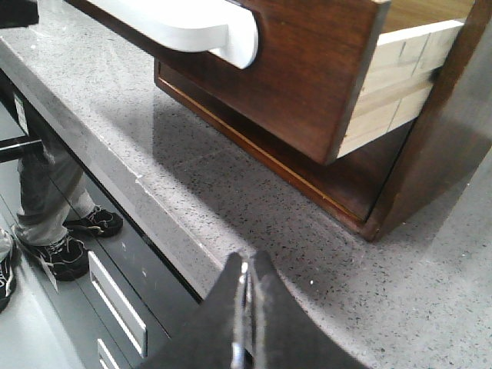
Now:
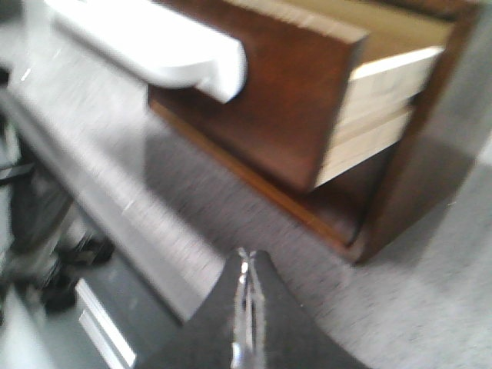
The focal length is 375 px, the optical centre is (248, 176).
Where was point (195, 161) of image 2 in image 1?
[205, 135]
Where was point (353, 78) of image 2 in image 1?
[377, 44]
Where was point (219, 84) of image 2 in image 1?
[234, 49]
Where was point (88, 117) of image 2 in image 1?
[97, 89]
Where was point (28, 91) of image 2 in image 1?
[34, 64]
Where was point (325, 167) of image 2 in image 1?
[346, 139]
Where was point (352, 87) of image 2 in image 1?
[377, 53]
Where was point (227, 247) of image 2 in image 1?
[238, 221]
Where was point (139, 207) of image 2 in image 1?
[149, 181]
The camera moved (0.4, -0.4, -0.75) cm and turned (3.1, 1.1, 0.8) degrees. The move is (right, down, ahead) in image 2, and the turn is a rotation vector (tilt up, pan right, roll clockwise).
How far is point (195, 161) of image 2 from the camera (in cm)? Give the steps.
Same point in image 1: (205, 135)
Lens distortion: small
Without the rotation = (205, 135) rotated by (-3.1, -1.1, -0.8) degrees = (197, 156)
Shift in y = 156 - 161 = -5 px, too small to triangulate
Depth by eye ≈ 42.1 cm
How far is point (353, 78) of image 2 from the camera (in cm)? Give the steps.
Same point in image 1: (377, 44)
Lens distortion: small
Without the rotation = (377, 44) rotated by (-3.1, -1.1, -0.8) degrees = (365, 65)
Shift in y = 65 - 78 = -13 px
Pixels from centre = 65 - 176 = -111 px
Depth = (focal length × move down - pixels from centre × move ahead) / shift = (375 × (-0.4) - (-111) × (-0.75)) / (-13) = (-150 - 83.25) / (-13) = -233.25 / (-13) = 17.9 cm
